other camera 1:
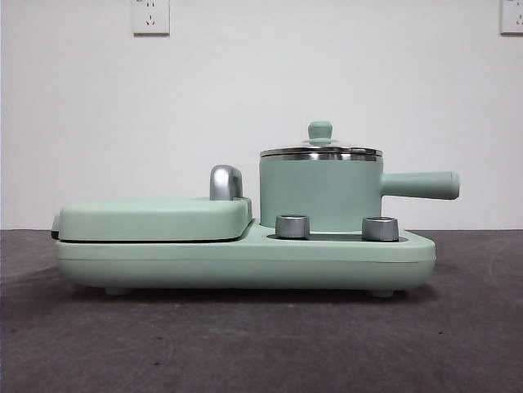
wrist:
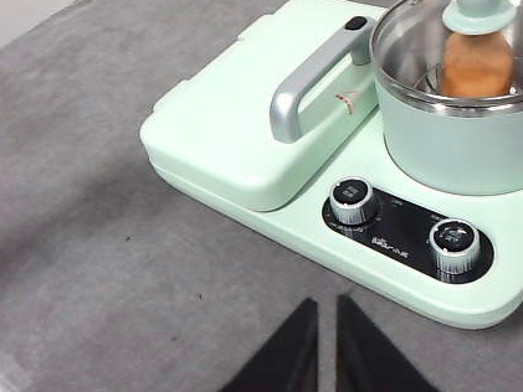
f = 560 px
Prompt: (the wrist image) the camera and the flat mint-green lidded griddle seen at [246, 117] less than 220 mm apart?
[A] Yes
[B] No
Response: [B]

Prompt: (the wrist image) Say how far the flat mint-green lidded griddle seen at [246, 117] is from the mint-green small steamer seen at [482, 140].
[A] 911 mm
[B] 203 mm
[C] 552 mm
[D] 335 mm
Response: [B]

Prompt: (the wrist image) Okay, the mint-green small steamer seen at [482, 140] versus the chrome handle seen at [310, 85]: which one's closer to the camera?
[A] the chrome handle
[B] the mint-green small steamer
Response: [B]

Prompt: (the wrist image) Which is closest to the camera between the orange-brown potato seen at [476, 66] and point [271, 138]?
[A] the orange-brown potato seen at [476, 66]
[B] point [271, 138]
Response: [A]

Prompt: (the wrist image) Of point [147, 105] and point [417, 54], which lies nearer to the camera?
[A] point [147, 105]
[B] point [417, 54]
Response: [B]

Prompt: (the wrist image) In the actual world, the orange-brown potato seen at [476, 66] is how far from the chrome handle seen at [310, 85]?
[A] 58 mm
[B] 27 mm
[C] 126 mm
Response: [C]

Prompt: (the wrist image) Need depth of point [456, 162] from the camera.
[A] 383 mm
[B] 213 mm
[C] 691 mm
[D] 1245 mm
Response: [A]

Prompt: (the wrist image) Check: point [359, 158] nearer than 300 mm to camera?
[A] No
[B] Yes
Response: [A]

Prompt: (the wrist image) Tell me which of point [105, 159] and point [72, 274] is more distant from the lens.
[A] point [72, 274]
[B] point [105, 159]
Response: [B]

